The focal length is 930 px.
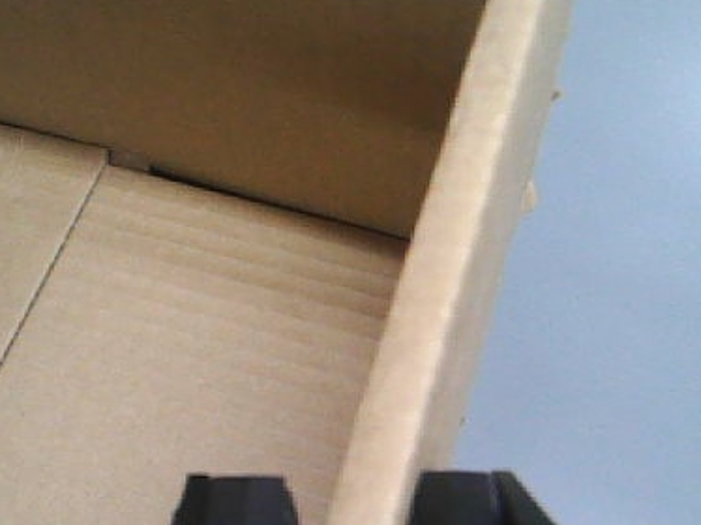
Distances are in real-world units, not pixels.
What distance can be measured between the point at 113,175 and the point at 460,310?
0.873ft

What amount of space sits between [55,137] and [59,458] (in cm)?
12.5

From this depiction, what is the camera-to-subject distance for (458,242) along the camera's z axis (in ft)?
0.34

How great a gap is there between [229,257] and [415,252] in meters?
0.23

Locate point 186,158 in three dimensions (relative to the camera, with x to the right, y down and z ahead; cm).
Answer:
(-5.9, -3.7, 33.2)

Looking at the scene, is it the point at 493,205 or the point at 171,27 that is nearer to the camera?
the point at 493,205

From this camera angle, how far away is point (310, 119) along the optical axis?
28.6cm

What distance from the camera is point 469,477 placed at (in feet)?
0.34

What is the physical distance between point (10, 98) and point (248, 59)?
114 mm

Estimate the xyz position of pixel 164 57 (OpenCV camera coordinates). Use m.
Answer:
(-0.057, -0.063, 0.285)

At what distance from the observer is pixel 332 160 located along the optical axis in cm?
30.0

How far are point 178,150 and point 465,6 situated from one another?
144 mm

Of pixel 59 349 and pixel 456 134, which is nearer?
pixel 456 134

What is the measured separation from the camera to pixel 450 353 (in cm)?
10.8

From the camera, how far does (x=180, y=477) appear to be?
0.29m

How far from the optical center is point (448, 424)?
0.13m

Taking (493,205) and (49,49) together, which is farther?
(49,49)

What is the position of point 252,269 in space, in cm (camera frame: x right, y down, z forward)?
(-3.5, 0.2, 32.7)

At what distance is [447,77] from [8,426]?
18.4 cm

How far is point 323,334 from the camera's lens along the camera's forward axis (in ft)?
1.03

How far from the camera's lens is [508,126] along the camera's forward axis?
0.11m
